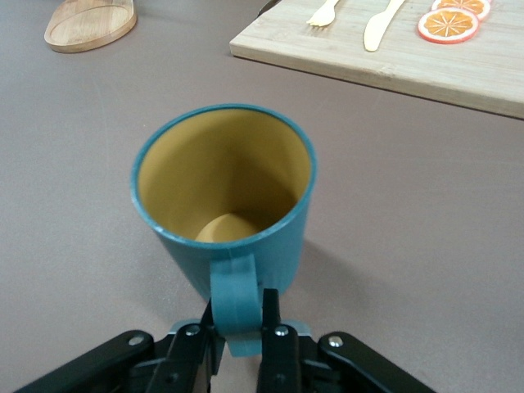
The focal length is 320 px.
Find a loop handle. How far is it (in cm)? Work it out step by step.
Location: (232, 300)
Edge pixels: (212, 310), (261, 303)
Size in pixels = sqrt((261 - 212)^2 + (310 - 303)^2) = 49 px
Physical size ≈ 1.8 cm
Distance = focal length * physical size / size in pixels = 320 * 1.8 / 49 = 11.8 cm
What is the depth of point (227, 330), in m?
0.119
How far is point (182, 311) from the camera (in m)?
0.205
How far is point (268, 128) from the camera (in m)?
0.160
